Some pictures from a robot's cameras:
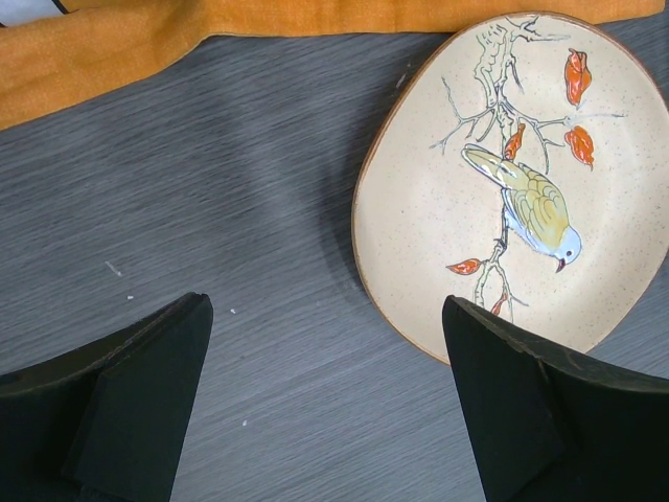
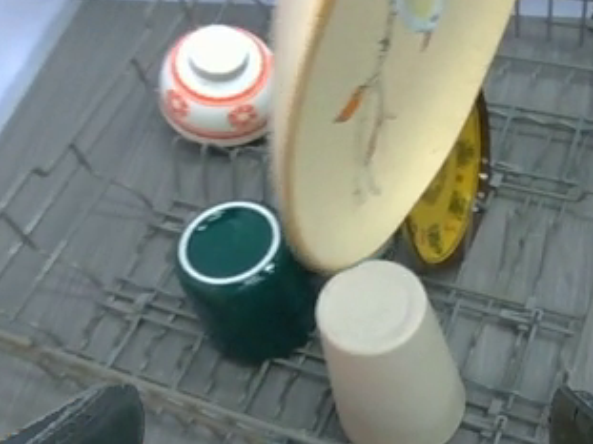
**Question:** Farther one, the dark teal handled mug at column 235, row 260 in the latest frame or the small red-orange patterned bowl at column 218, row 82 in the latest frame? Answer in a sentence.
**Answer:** In terms of distance to the camera, between the dark teal handled mug at column 235, row 260 in the latest frame and the small red-orange patterned bowl at column 218, row 82 in the latest frame the larger belongs to the small red-orange patterned bowl.

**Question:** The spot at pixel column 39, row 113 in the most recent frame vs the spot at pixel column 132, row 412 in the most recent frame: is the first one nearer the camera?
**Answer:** nope

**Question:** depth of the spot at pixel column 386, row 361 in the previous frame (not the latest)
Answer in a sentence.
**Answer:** The camera's distance to the spot at pixel column 386, row 361 in the previous frame (not the latest) comes out to 0.261 meters.

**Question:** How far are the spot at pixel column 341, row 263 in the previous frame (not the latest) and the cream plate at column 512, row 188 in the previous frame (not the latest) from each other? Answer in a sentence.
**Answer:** A string stretched from the spot at pixel column 341, row 263 in the previous frame (not the latest) to the cream plate at column 512, row 188 in the previous frame (not the latest) would measure 0.111 meters.

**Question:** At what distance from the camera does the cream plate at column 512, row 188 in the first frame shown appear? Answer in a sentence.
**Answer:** The picture puts the cream plate at column 512, row 188 in the first frame shown at a depth of 0.243 meters.

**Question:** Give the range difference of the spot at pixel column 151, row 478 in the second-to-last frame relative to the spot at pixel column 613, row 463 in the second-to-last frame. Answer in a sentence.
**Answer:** With the spot at pixel column 613, row 463 in the second-to-last frame set to zero depth, the spot at pixel column 151, row 478 in the second-to-last frame sits at 0.036 meters.

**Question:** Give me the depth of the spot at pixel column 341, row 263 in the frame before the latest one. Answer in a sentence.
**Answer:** The spot at pixel column 341, row 263 in the frame before the latest one sits 0.243 meters from the camera.

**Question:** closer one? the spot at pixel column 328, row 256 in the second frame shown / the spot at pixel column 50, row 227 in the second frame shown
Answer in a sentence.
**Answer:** Of the two, the spot at pixel column 328, row 256 in the second frame shown and the spot at pixel column 50, row 227 in the second frame shown, the one nearest the camera is the spot at pixel column 328, row 256 in the second frame shown.

